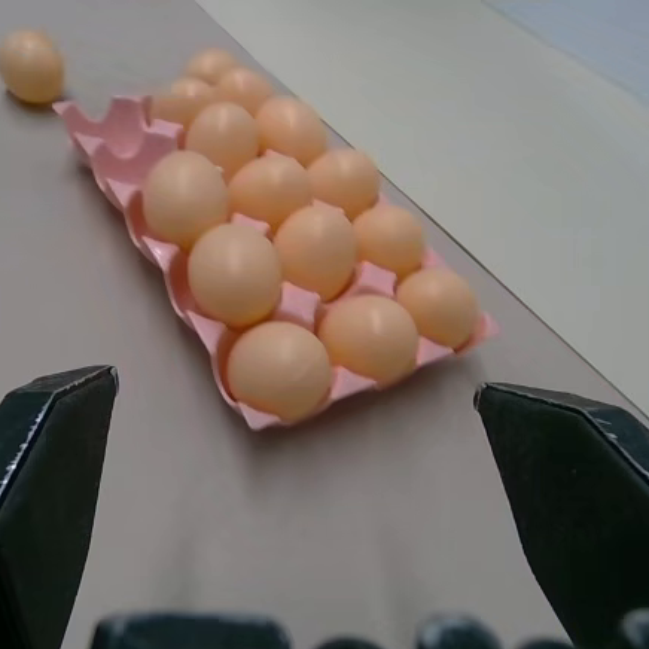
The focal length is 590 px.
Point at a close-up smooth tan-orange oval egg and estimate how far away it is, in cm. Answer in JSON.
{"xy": [366, 331], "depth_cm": 23.7}
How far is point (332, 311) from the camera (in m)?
0.252
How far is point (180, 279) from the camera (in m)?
0.255
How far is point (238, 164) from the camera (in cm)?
31.1
